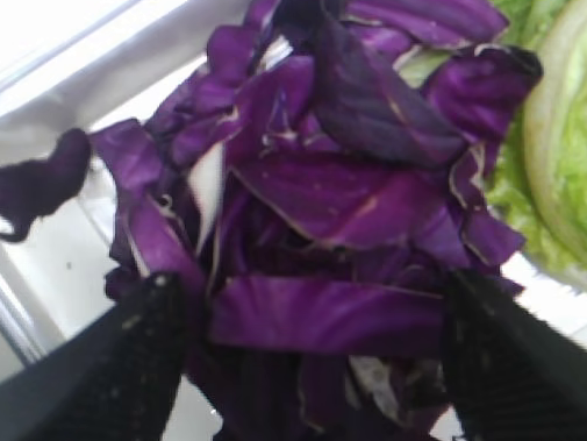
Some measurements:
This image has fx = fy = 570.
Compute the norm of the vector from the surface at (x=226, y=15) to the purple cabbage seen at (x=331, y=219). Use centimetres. 5.6 centimeters
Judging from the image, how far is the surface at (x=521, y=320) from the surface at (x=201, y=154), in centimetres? 8.1 centimeters
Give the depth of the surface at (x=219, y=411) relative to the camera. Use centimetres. 13.8 centimeters
